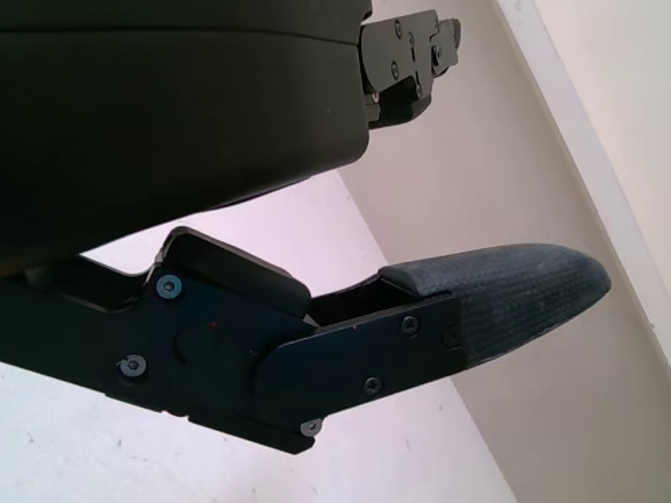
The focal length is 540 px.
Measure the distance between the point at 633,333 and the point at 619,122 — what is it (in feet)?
0.704

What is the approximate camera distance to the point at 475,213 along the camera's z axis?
562 millimetres

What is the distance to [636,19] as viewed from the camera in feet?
1.642

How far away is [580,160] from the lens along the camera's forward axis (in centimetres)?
51.9

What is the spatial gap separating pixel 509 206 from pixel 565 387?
0.212 m

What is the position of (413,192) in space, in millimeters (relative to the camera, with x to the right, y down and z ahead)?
(82, -61, 569)

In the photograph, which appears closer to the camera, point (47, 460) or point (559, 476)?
point (47, 460)

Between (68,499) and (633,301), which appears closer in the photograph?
(68,499)

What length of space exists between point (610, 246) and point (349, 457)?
34.5 centimetres

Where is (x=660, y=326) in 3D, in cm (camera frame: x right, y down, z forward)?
(33.1, 7.7, 54.7)

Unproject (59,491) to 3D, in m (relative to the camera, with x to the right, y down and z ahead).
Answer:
(-0.106, 0.092, 0.198)

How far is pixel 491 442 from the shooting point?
62.1 cm

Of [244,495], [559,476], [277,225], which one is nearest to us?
[244,495]

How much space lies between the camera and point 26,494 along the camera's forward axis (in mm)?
187

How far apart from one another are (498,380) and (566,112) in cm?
29.0

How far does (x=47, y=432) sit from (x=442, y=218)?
0.443 m

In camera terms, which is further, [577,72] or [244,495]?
[577,72]

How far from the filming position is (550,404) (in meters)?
0.594

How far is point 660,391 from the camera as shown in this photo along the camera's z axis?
56.7 centimetres

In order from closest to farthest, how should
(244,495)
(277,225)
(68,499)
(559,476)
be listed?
(68,499) → (244,495) → (277,225) → (559,476)

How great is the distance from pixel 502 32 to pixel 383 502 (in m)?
0.426

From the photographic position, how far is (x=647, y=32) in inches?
19.73

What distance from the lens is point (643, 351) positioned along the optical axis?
559 mm
